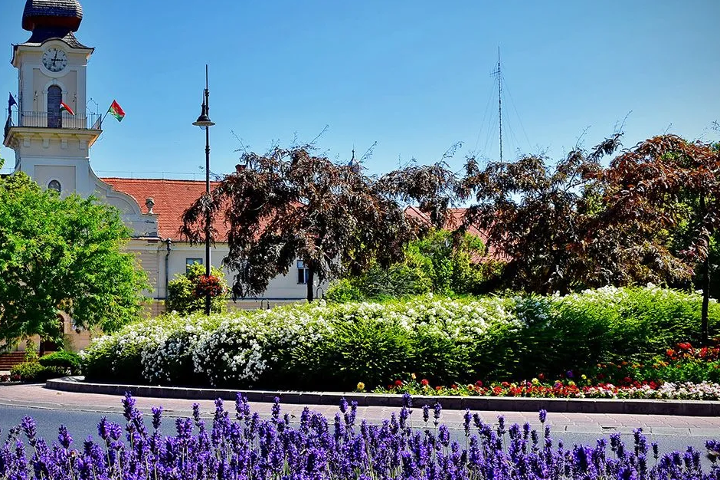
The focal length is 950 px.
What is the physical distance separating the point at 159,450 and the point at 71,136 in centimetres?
4771

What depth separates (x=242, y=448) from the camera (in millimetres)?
6830

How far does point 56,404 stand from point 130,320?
21082mm

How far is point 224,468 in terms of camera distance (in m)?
6.14

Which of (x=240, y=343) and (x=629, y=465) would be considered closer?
(x=629, y=465)

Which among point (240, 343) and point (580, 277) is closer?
point (240, 343)

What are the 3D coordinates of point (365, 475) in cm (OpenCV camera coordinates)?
(4, 146, 588)

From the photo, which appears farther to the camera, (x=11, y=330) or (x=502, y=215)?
(x=11, y=330)

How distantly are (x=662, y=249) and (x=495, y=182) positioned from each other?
710 centimetres

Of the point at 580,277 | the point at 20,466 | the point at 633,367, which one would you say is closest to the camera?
the point at 20,466

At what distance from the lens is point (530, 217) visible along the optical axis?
2876 centimetres

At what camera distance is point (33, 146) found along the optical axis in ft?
169

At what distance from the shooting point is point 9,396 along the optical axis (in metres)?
20.3

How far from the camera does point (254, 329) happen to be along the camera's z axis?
62.1 feet

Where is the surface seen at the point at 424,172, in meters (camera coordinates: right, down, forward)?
(2.14, -2.22, 31.57)

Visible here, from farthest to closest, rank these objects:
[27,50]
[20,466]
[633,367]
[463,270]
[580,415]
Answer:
[27,50] → [463,270] → [633,367] → [580,415] → [20,466]

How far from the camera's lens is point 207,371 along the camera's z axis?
1890cm

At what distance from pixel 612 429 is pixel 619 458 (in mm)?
6301

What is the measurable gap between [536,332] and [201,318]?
7.54 m

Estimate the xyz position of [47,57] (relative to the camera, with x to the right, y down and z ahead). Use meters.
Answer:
(-17.23, -10.04, 52.08)

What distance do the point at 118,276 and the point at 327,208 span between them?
13.2m

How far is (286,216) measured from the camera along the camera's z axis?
2905 cm

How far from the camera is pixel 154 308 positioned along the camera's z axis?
5350 centimetres
